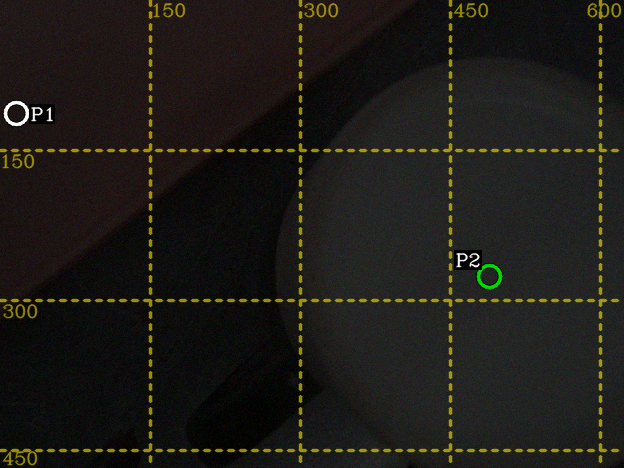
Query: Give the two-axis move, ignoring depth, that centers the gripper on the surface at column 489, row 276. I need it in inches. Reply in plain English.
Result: Move 1.5 inches right and 2.1 inches up.
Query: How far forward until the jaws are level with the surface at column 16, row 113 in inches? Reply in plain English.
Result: About 4.4 inches along the axis.
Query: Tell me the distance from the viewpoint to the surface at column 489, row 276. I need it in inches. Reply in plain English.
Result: Depth: 2.5 inches.
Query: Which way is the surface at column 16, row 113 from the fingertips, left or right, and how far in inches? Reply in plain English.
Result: Something like 4.4 inches left.
